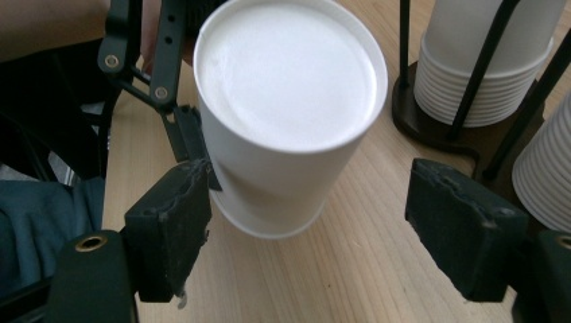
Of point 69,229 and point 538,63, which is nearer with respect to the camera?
point 538,63

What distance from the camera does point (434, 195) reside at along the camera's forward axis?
8.3 centimetres

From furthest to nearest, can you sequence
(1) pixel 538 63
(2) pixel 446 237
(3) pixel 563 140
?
1. (1) pixel 538 63
2. (3) pixel 563 140
3. (2) pixel 446 237

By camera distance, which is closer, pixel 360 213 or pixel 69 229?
pixel 360 213

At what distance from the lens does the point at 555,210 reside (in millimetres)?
160

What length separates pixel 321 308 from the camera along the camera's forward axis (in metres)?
0.187

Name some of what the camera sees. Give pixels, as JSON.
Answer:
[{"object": "cup", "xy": [283, 121]}]

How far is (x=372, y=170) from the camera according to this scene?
231 millimetres

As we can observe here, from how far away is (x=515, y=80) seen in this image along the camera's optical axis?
7.15 inches

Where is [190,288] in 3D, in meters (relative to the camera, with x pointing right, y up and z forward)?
(-0.069, -0.094, 0.215)

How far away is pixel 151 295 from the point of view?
2.66 inches

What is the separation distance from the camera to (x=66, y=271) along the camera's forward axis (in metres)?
0.055

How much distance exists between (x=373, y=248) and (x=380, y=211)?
0.027 meters

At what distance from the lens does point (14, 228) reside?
0.256m

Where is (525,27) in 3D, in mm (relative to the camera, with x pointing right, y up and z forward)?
(130, 73, 156)

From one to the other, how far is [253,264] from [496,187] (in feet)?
0.567

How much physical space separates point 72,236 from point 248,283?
180 mm

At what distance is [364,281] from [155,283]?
15.5 cm
